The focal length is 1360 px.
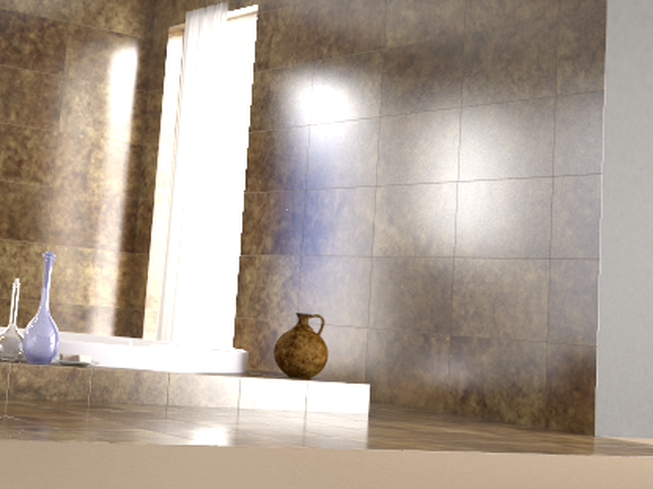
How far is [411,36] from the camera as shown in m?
6.89

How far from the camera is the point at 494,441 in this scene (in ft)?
16.3

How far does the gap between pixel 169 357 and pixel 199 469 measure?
89.0 inches

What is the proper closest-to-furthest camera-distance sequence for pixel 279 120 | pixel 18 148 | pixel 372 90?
pixel 372 90, pixel 279 120, pixel 18 148

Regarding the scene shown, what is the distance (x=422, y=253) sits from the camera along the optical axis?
6.70 meters

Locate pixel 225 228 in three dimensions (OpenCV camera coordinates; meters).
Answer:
(-0.65, -0.11, 8.81)

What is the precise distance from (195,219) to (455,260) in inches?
87.0

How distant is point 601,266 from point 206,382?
1.73m

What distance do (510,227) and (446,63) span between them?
0.93m

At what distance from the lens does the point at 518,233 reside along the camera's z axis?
622 cm

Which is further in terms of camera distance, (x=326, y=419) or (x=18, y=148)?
(x=18, y=148)

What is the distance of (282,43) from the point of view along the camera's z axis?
776 centimetres

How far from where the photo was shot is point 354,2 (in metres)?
7.27

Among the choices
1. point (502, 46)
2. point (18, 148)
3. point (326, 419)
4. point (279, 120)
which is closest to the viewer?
point (326, 419)

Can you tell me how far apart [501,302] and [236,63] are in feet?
10.7

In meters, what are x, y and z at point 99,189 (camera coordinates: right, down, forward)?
(-1.46, -0.35, 8.69)

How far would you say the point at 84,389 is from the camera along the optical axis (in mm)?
5042

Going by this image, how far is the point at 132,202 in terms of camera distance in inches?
348

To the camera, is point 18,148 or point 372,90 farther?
point 18,148

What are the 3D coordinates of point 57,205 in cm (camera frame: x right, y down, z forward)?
(-170, -25, 850)

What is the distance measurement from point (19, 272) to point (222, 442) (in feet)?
15.5

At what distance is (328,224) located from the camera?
7.29 metres
